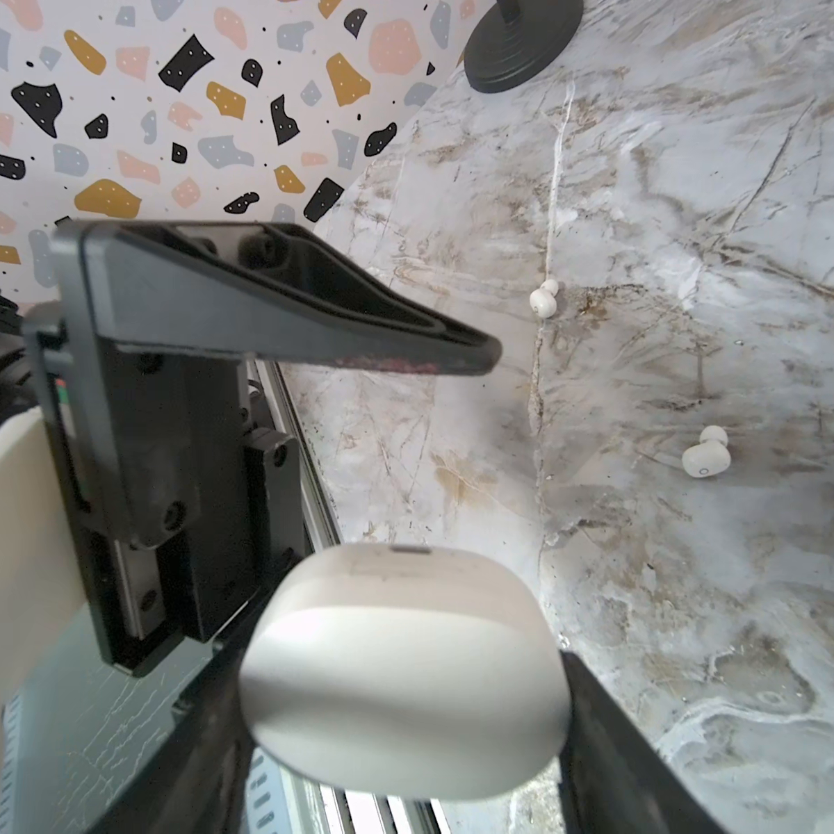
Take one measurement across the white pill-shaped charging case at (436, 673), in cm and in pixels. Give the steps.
Physical size: about 5.6 cm
Endpoints: (242, 664), (566, 680)
Size in pixels = sqrt((566 - 242)^2 + (680 - 664)^2) = 324 px
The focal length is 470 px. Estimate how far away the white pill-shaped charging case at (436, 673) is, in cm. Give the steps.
Depth = focal length * physical size / size in pixels = 470 * 5.6 / 324 = 8.1 cm
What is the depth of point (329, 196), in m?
0.606
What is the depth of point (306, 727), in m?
0.082
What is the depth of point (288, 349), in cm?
8.8
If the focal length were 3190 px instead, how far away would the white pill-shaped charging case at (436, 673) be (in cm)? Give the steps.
Depth = focal length * physical size / size in pixels = 3190 * 5.6 / 324 = 55.1 cm
